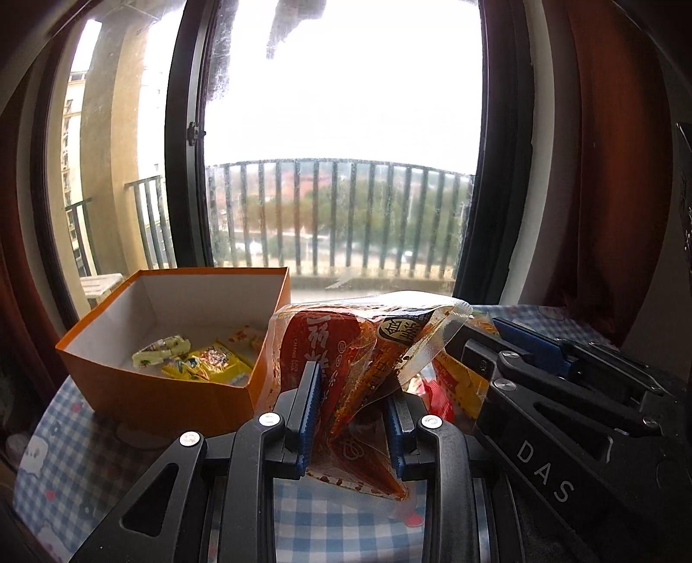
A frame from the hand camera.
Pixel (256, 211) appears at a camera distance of 24.3 inches.
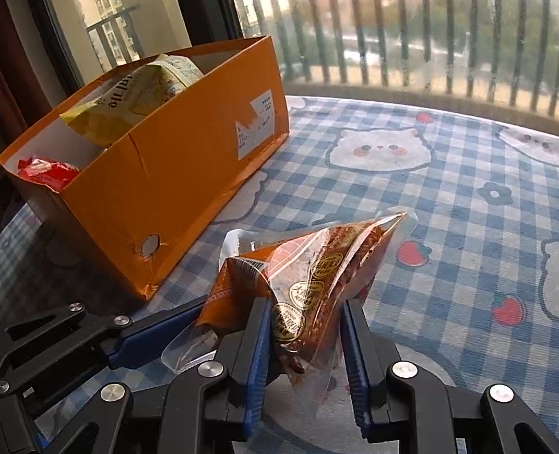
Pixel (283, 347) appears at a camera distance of 4.2 inches.
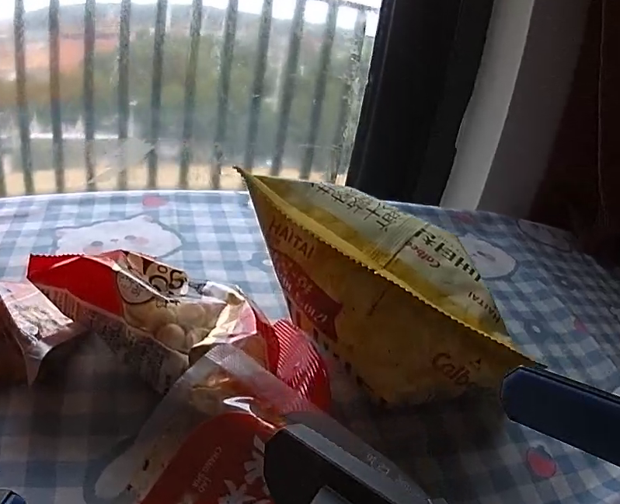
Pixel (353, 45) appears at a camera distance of 24.6 inches.
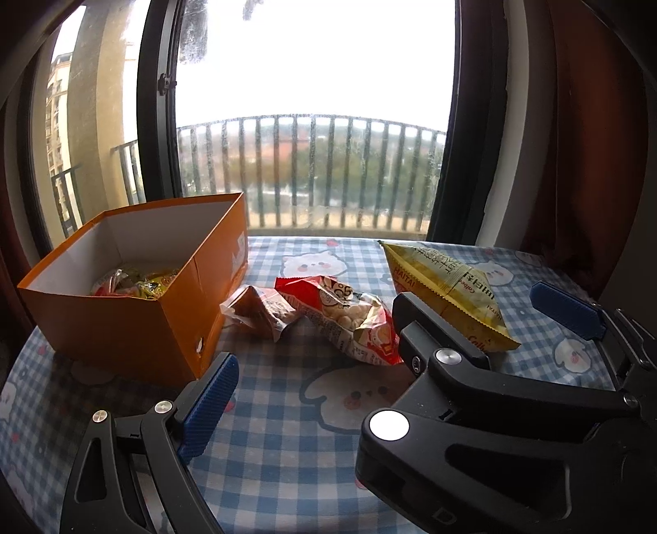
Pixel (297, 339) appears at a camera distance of 10.5 inches.
